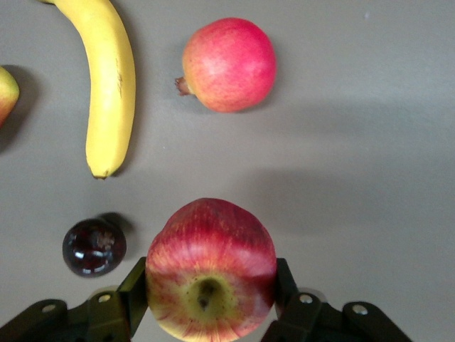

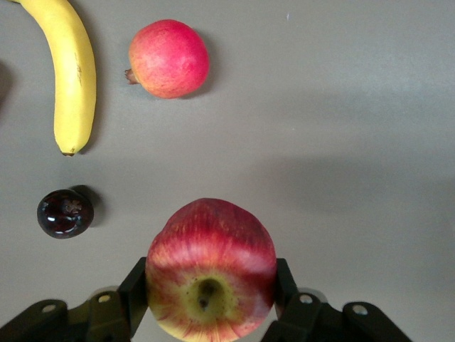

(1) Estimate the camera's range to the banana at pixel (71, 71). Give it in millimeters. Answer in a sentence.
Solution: It's roughly 290 millimeters from the lens.
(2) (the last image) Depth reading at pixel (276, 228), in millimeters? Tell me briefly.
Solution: About 371 millimeters from the camera.
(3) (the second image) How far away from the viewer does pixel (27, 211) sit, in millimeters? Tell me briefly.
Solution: Approximately 379 millimeters.
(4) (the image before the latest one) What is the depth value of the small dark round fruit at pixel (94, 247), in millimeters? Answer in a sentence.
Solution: It's roughly 268 millimeters from the lens.
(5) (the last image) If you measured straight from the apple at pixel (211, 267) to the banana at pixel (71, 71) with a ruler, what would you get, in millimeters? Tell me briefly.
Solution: 276 millimeters or so.
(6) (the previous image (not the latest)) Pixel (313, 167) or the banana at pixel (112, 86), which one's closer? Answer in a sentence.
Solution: The banana at pixel (112, 86) is closest.
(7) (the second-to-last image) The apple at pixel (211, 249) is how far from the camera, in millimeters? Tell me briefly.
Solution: 125 millimeters, roughly.
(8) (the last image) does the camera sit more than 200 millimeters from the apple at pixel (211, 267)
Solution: Nope.
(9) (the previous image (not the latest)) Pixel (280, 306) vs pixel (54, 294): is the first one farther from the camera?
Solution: Nope.
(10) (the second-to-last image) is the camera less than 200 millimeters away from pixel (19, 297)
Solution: Nope.
